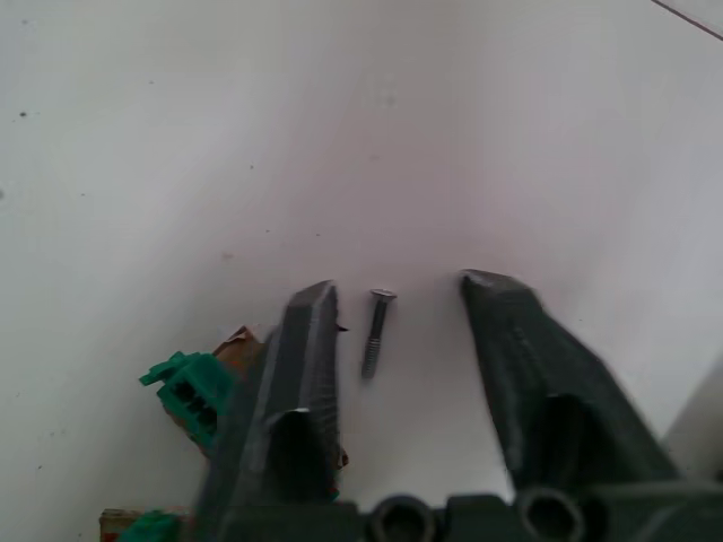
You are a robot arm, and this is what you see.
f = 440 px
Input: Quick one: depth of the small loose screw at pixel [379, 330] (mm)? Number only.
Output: 98
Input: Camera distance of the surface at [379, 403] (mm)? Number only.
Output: 96
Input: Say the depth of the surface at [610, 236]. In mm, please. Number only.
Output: 97
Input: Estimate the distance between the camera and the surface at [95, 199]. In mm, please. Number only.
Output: 103
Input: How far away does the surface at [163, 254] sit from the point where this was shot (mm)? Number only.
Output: 102
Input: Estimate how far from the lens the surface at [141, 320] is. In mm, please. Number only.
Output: 102
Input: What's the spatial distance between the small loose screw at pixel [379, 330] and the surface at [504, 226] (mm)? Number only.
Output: 36
